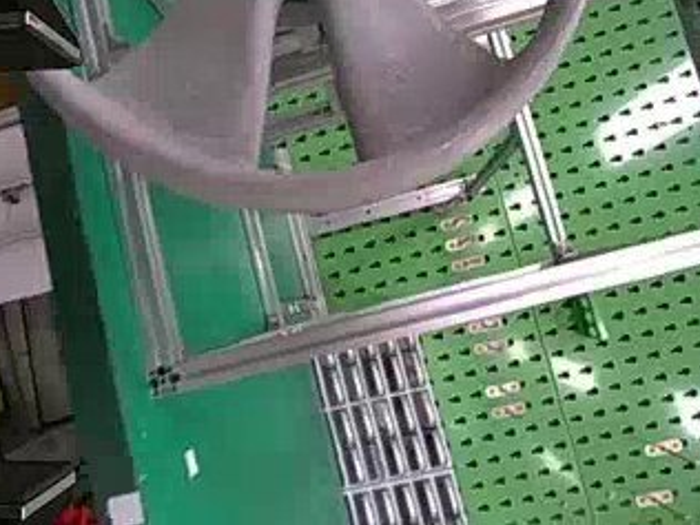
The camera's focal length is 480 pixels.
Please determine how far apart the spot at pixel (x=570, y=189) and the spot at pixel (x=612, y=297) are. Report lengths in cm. 26.5 centimeters.
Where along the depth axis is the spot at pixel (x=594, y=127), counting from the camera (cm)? 114.9 centimeters.
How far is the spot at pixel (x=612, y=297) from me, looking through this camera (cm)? 111.6 centimeters.
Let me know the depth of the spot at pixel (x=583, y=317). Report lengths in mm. 1097 millimeters.
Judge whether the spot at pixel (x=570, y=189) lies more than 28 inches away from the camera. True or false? True.
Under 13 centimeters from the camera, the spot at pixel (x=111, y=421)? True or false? False.
